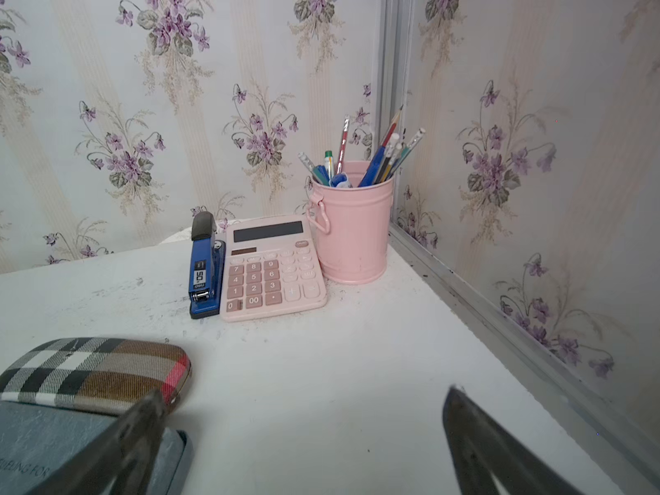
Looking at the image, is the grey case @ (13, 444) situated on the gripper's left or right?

Left.

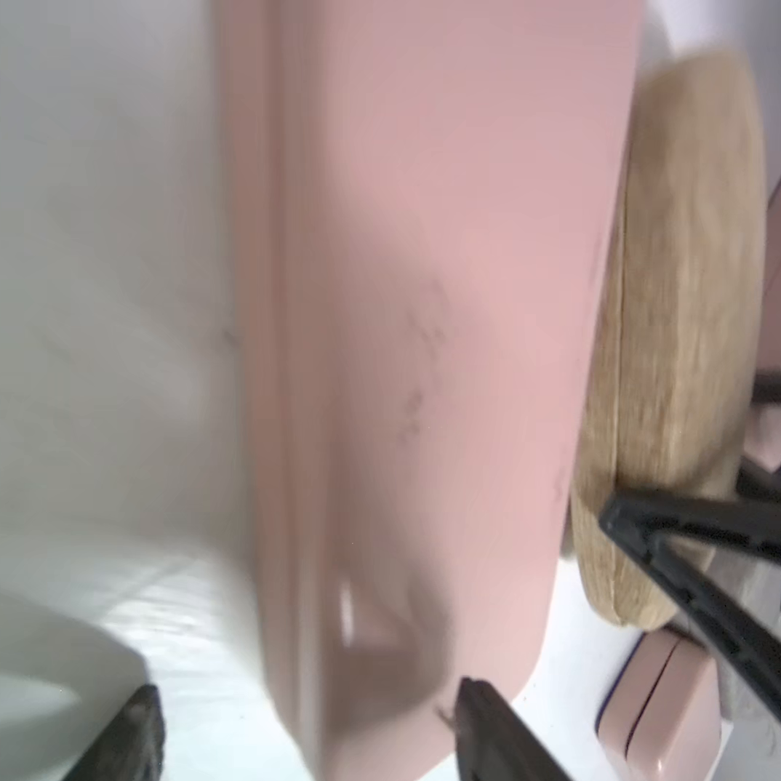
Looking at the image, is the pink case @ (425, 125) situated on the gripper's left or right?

Right.

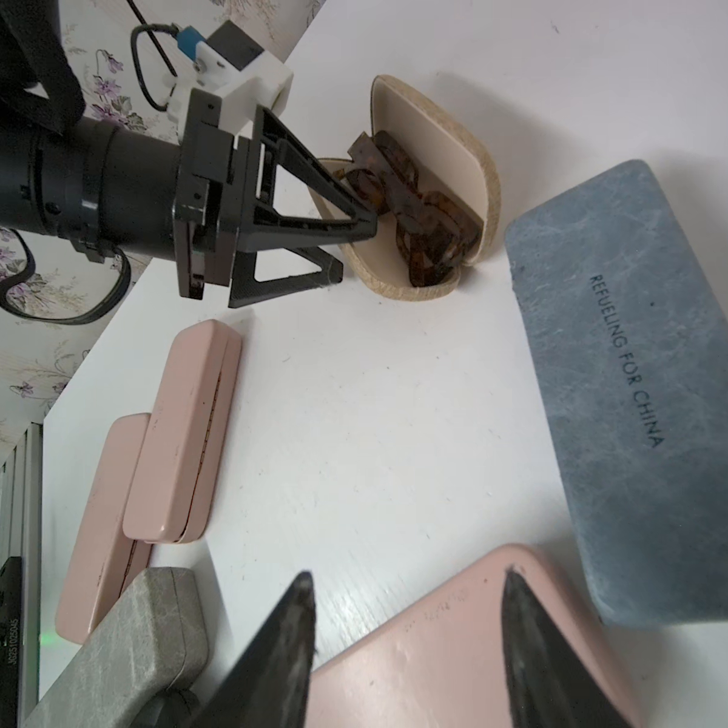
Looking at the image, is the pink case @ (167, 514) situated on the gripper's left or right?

Left.

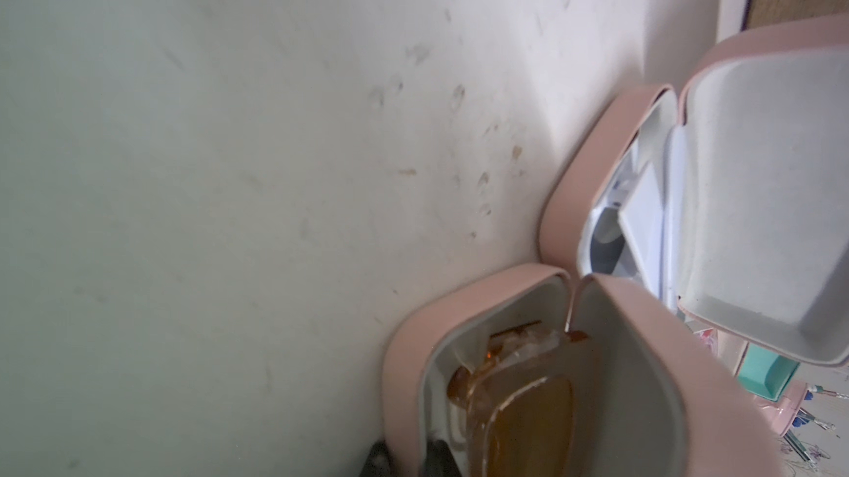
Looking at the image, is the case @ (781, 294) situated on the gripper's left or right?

Right.

